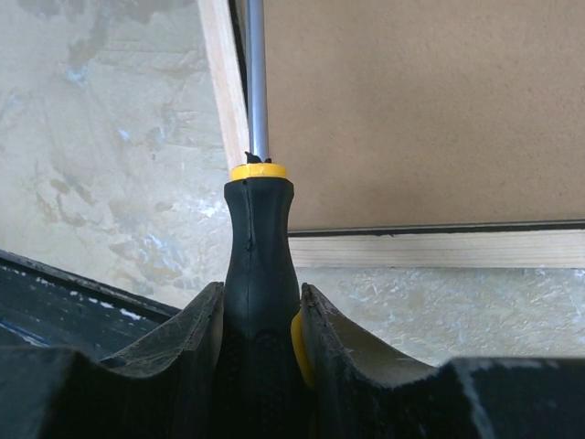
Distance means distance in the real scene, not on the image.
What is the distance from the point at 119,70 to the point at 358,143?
145 mm

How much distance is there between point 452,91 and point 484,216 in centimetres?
5.5

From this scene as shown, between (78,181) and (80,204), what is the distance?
1.6cm

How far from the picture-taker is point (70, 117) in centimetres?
24.6

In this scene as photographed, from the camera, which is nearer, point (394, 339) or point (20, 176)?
point (394, 339)

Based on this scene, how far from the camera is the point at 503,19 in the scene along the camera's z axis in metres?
0.145

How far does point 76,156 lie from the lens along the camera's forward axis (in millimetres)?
253

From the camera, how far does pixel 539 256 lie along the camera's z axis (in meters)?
0.171

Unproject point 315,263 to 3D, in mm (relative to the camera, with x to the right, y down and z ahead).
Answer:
(12, 23, 211)

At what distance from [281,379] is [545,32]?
145 mm

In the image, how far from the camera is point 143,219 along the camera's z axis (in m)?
0.247

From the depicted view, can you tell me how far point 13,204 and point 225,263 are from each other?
18.8cm

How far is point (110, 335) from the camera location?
29.5 cm

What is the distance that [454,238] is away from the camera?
18.1cm

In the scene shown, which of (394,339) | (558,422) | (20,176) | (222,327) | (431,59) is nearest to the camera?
(558,422)

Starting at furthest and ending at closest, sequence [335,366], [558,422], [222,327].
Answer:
[222,327] → [335,366] → [558,422]

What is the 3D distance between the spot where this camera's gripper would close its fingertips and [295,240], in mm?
66

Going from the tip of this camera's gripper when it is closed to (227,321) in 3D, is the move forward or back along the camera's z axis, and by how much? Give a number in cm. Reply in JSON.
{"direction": "back", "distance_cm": 3.8}

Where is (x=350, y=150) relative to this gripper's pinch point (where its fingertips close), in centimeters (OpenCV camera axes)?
(3.6, -5.9, 3.5)

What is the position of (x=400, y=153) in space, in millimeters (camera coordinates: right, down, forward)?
(46, -29, 174)

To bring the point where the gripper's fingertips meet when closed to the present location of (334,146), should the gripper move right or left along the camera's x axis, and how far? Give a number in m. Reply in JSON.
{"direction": "right", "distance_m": 0.029}

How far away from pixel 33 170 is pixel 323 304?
0.256 meters

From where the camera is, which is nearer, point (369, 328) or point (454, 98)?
point (454, 98)

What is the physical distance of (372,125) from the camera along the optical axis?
0.571ft

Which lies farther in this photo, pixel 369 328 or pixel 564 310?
pixel 369 328

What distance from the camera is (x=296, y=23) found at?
0.559ft

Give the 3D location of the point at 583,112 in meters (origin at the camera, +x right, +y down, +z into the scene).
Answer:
(0.102, -0.038, 0.145)
